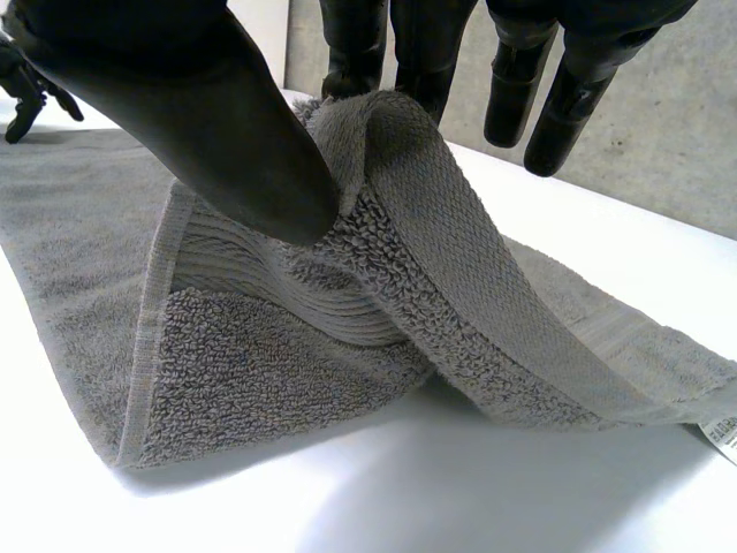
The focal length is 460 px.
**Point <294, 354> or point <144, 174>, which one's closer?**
Point <294, 354>

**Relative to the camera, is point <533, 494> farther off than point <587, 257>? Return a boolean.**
False

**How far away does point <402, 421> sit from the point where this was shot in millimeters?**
About 216 mm

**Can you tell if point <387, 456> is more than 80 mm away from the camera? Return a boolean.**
True

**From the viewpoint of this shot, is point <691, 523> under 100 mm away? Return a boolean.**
False

